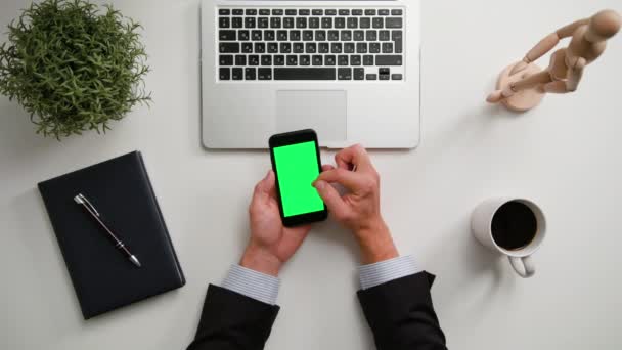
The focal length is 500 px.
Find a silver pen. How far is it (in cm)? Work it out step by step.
Pixel: (107, 230)
Endpoints: (78, 193), (139, 266)
Apparent size = sqrt((139 - 78)^2 + (266 - 193)^2) = 95 px
True size ≈ 13.8 cm
Depth = focal length * true size / apparent size = 500 * 13.8 / 95 = 72.6 cm
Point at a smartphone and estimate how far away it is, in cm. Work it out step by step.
Pixel: (297, 177)
Endpoints: (292, 132), (303, 223)
Apparent size = sqrt((303 - 292)^2 + (223 - 132)^2) = 92 px
True size ≈ 13.4 cm
Depth = focal length * true size / apparent size = 500 * 13.4 / 92 = 72.8 cm
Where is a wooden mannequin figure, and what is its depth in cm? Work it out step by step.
Pixel: (562, 62)
Endpoints: (490, 102), (619, 16)
Apparent size = sqrt((619 - 490)^2 + (102 - 16)^2) = 155 px
True size ≈ 18.8 cm
Depth = focal length * true size / apparent size = 500 * 18.8 / 155 = 60.6 cm
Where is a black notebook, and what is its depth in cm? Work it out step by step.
Pixel: (125, 221)
Endpoints: (88, 168), (135, 301)
Apparent size = sqrt((135 - 88)^2 + (301 - 168)^2) = 141 px
True size ≈ 20.7 cm
Depth = focal length * true size / apparent size = 500 * 20.7 / 141 = 73.4 cm
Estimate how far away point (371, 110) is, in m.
0.742
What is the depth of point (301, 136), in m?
0.718
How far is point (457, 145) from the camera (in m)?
0.763
